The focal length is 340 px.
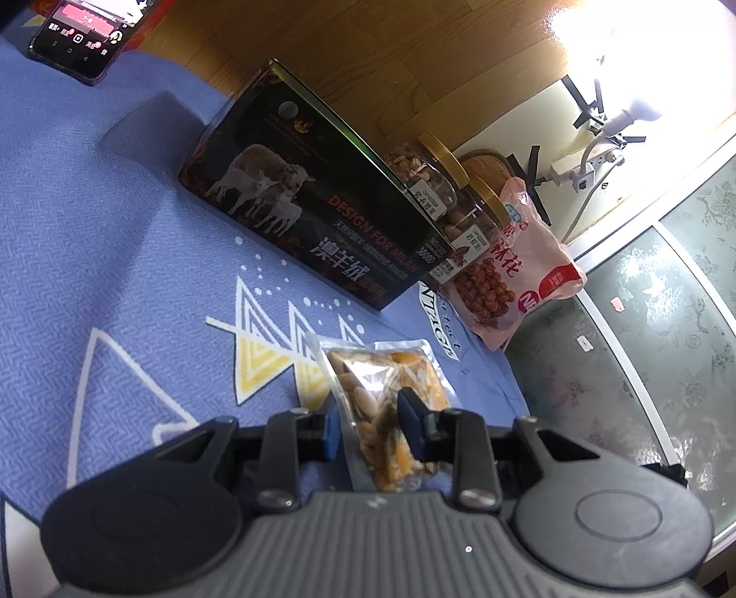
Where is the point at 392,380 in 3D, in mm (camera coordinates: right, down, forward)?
(8, 33, 173)

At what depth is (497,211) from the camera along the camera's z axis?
443 millimetres

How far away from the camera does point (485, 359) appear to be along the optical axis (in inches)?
20.74

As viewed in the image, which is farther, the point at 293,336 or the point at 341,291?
the point at 341,291

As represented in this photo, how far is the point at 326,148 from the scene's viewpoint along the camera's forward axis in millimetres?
179

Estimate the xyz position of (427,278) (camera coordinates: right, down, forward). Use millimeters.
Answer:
(74, -55, 488)

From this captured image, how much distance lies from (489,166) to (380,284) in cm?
34.1

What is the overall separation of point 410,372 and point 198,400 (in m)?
0.114

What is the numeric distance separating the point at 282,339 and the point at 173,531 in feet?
0.424

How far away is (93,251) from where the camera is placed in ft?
0.312

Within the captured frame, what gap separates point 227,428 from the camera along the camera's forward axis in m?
0.086

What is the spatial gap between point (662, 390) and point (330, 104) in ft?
2.491

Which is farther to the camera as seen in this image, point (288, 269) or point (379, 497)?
point (288, 269)

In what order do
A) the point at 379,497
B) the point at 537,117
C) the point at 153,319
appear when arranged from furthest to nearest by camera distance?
the point at 537,117
the point at 153,319
the point at 379,497

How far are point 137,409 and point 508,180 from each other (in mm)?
566

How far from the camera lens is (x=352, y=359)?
0.562 ft

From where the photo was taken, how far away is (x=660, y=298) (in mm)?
547

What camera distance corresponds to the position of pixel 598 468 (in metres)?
0.061

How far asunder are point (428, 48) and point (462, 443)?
436 mm

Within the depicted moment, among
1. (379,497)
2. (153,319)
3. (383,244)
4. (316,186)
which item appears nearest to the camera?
(379,497)

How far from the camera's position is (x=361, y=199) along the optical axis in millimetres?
211

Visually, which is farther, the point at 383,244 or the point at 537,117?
the point at 537,117

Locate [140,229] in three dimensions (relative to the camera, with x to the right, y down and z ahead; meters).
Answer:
(-0.103, -0.038, 0.121)
